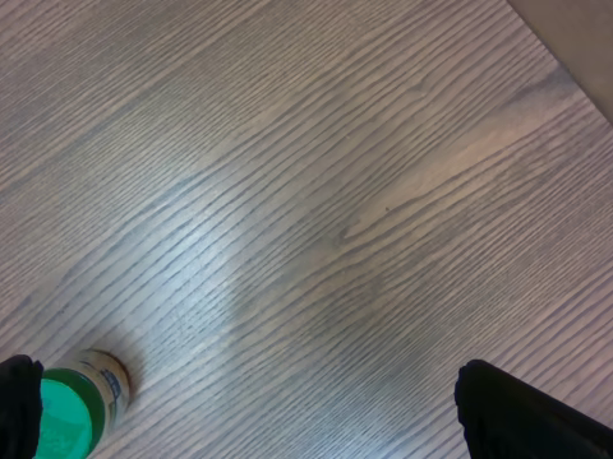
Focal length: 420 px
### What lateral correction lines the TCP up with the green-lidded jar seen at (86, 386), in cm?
11.6 cm left

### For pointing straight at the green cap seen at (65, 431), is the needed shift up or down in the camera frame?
down

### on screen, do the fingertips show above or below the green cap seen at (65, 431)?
above

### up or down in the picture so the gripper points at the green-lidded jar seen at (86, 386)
down

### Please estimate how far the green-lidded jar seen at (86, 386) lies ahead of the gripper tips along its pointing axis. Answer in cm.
13.3 cm

